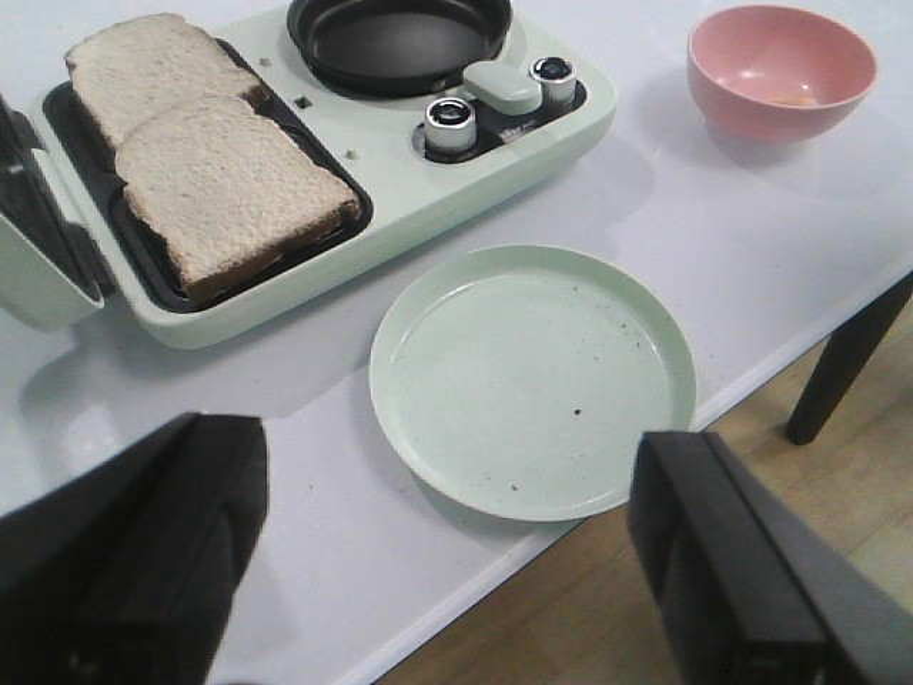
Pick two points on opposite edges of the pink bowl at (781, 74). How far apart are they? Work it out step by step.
Real size ≈ 13.3 cm
Edges: (688, 73), (875, 73)
Size in the image = 875 − 688 = 187 px
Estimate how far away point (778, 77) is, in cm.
56.5
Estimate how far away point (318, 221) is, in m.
0.399
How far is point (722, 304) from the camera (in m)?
0.450
